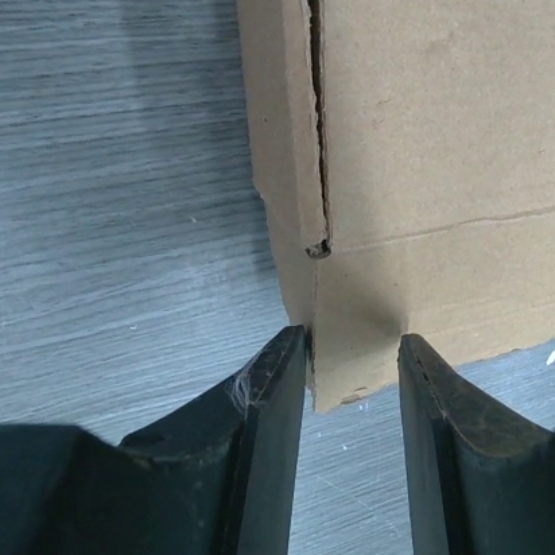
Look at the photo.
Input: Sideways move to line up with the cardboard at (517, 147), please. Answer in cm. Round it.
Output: 5 cm right
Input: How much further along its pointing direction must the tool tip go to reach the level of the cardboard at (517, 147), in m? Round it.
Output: About 0.04 m
